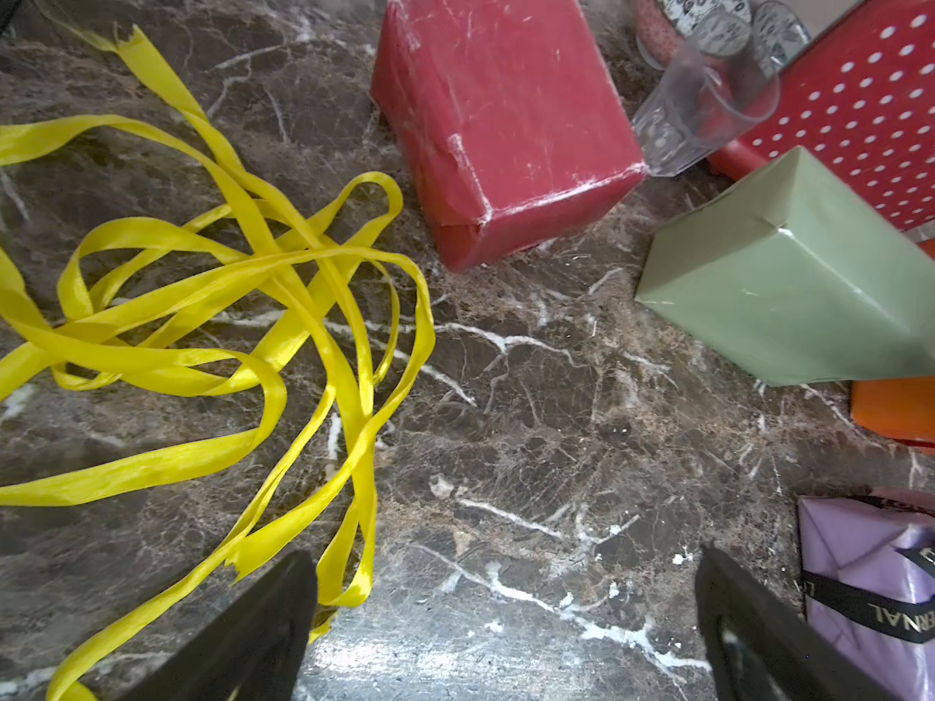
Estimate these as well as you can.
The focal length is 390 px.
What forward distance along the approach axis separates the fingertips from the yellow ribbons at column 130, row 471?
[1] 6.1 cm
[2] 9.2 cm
[2]
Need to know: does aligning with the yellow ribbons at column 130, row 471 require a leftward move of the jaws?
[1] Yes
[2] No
[1]
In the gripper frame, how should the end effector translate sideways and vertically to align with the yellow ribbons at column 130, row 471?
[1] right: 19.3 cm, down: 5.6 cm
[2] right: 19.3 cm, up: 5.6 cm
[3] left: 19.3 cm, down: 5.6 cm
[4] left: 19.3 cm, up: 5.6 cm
[3]
